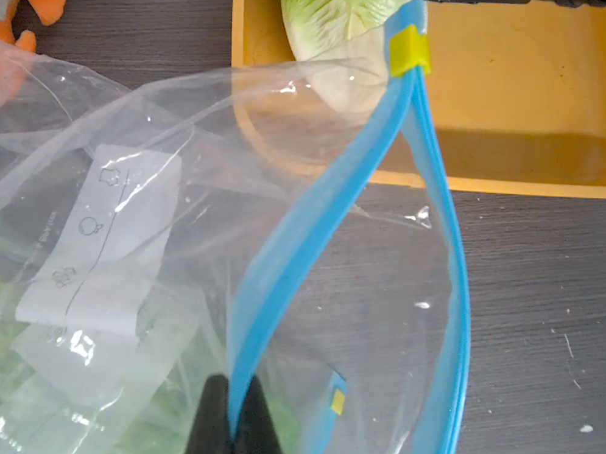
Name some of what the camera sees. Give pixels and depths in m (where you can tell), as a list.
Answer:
- bag [7,259]
- yellow slider [409,48]
- tray [546,83]: 0.394 m

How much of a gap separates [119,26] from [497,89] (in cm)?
32.6

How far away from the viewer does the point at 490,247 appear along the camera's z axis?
1.232ft

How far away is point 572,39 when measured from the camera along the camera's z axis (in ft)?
1.316

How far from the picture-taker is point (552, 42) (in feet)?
1.303

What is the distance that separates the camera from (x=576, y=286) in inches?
15.45

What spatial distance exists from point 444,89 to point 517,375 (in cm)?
21.9

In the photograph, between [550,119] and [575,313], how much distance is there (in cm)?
15.2

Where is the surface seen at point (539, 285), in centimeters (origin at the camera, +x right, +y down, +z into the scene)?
(18.5, 4.0, 38.4)

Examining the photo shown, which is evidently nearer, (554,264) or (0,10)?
(0,10)

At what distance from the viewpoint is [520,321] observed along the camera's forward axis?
1.232 ft

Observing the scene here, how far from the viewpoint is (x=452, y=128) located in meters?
0.367

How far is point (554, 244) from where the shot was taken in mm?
391

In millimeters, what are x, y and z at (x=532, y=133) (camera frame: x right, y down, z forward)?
(190, -78, 387)

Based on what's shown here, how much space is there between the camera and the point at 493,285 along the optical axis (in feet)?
1.223

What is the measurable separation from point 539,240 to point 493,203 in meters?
0.047
